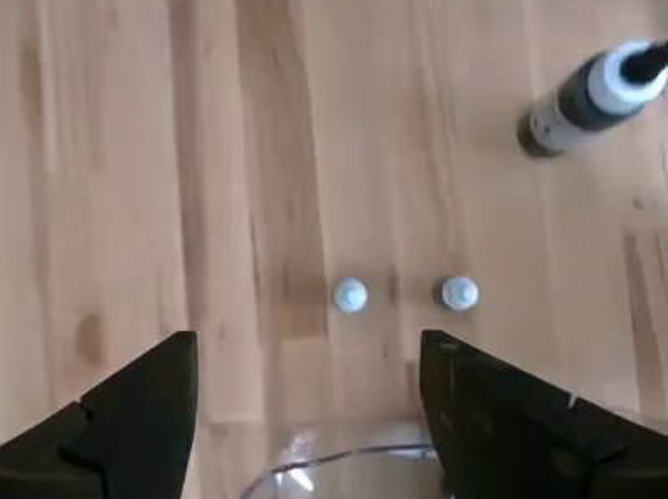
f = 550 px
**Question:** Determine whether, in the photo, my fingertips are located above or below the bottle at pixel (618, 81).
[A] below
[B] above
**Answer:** [A]

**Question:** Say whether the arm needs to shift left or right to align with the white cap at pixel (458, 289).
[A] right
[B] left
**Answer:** [A]

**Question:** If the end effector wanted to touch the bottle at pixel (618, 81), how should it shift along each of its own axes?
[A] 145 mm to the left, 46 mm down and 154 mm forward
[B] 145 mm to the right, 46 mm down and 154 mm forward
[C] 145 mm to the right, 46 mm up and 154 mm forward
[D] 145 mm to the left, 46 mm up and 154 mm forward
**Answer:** [C]

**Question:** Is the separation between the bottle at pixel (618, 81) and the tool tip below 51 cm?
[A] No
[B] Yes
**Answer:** [B]

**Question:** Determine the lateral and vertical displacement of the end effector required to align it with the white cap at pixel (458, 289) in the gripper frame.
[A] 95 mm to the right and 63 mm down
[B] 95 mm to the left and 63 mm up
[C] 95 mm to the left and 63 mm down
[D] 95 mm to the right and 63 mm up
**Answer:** [A]

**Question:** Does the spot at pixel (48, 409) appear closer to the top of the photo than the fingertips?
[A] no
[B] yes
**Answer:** [A]

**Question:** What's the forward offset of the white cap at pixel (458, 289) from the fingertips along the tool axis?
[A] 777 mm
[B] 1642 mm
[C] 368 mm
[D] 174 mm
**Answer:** [D]

